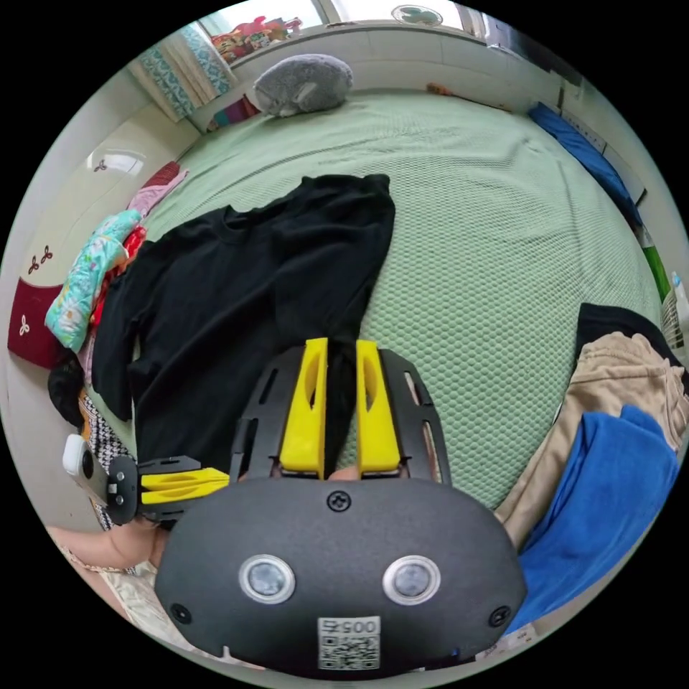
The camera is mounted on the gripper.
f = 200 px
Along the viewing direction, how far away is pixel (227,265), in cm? 23.4 centimeters or so.
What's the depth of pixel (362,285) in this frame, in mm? It's about 178 millimeters away.
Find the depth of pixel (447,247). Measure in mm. 173 millimeters from the camera.
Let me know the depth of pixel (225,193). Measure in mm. 300 millimeters, roughly.
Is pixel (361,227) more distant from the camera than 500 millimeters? nope
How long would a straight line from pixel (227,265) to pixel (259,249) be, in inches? Straight line: 2.1 inches.
